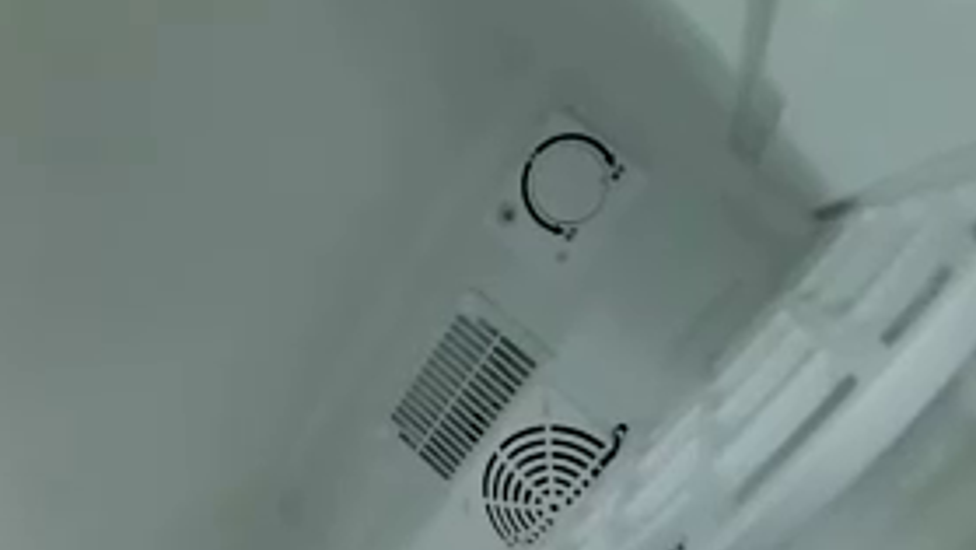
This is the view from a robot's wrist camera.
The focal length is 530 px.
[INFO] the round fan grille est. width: 4 cm
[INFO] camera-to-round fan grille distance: 25 cm
